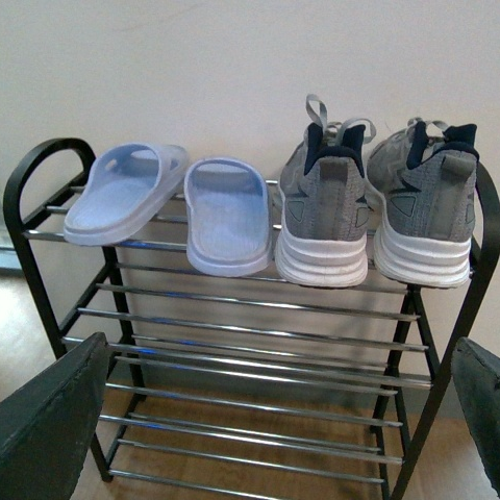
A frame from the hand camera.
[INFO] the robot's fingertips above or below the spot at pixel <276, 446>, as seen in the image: above
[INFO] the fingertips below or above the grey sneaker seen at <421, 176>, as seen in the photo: below
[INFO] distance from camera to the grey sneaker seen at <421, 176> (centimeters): 31.3
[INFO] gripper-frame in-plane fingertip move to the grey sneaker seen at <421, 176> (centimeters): right: 12.3 / down: 3.6
